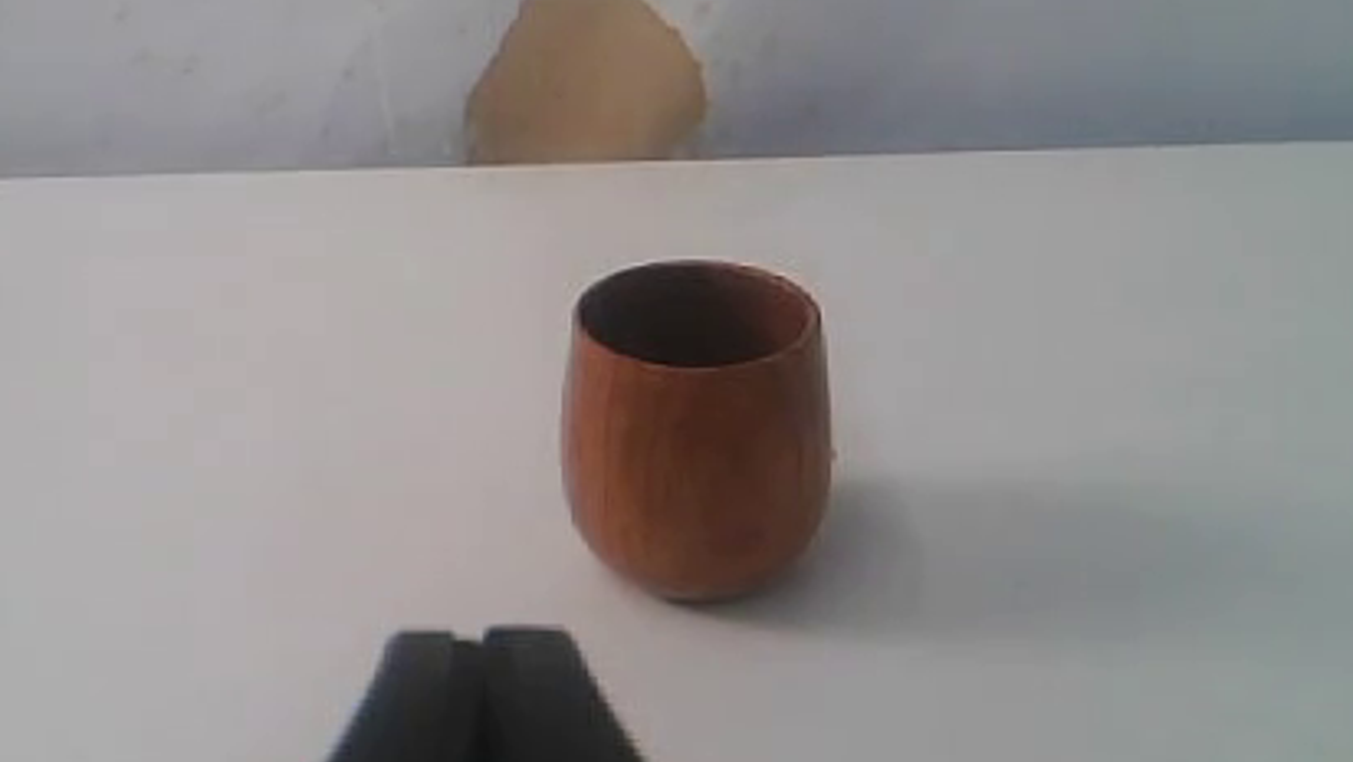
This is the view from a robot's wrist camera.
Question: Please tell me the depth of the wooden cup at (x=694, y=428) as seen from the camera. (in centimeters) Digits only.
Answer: 40.7

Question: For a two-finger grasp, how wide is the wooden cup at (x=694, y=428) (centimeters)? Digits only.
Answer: 7.0

